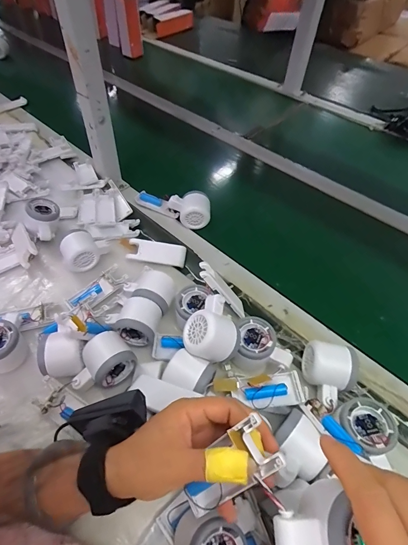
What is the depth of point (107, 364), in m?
0.391
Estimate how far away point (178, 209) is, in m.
0.616
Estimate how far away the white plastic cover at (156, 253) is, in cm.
57.3
